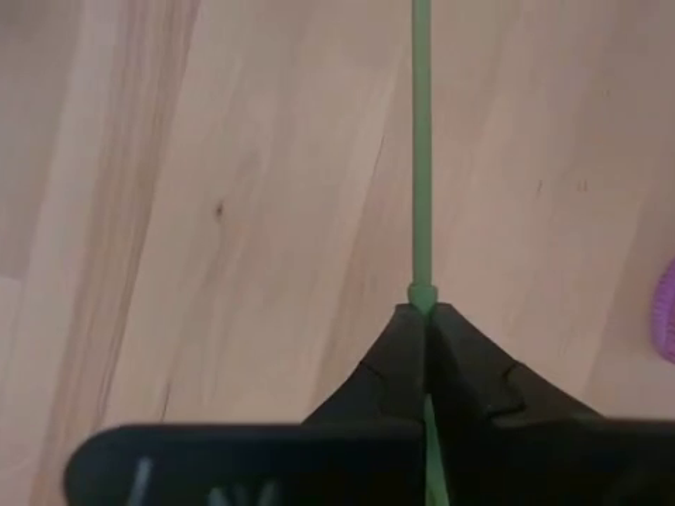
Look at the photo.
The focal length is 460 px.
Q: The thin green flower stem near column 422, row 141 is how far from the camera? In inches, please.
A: About 8.3 inches
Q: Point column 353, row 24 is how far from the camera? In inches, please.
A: About 8.1 inches
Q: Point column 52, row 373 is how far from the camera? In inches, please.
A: About 8.6 inches
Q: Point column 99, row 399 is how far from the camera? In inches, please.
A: About 8.7 inches
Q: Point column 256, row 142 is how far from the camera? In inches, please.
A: About 8.2 inches
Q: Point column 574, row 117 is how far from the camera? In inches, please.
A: About 8.5 inches
